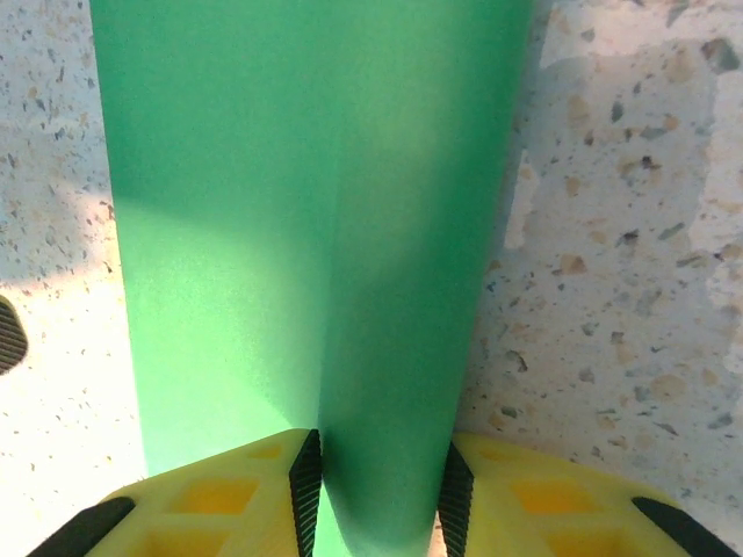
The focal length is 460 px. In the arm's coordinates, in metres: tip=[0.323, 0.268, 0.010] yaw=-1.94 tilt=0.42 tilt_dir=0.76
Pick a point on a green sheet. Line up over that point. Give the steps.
Green sheet: at (308, 150)
Where the gripper would land: (379, 451)
Error right in the image ≈ -0.014 m
Error up in the image ≈ 0.060 m
Image right, in the arm's axes = (cos(yaw), sin(yaw)) = (cos(-1.94), sin(-1.94)) = (-0.361, -0.933)
Image up, in the arm's axes = (-sin(yaw), cos(yaw)) = (0.933, -0.361)
Move = error right · image right + error up · image up = -0.014 · (-0.361, -0.933) + 0.060 · (0.933, -0.361) = (0.061, -0.009) m
Target = tip + move = (0.323, 0.268) + (0.061, -0.009) = (0.384, 0.259) m
Length of the move = √(0.061² + (-0.009)²) = 0.062 m
Lined up before the move (within 0.02 m)? 0.062 ≥ 0.02, so no
